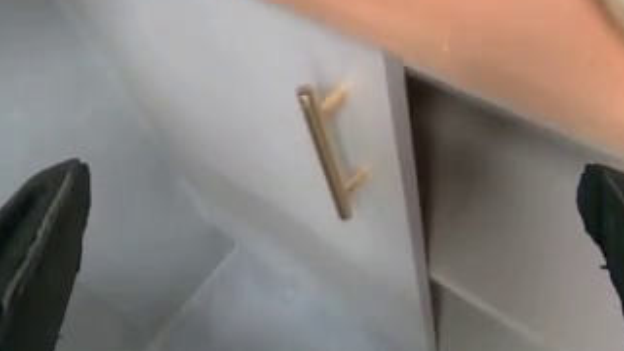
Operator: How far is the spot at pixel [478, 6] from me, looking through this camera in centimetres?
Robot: The spot at pixel [478, 6] sits about 28.7 cm away.
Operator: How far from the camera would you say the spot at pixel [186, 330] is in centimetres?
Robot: Estimated at 107.8 cm.
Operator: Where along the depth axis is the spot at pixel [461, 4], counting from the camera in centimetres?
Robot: I'd estimate 28.9 cm.
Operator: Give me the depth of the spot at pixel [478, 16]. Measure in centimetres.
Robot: Maybe 28.4 cm.
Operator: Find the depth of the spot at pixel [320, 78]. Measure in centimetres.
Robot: Close to 41.5 cm.
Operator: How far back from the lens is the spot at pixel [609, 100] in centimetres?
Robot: 24.5 cm.
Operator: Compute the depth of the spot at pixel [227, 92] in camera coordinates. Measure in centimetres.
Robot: I'd say 54.9 cm.
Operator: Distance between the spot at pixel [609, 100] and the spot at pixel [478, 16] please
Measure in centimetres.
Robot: I get 6.9 cm.
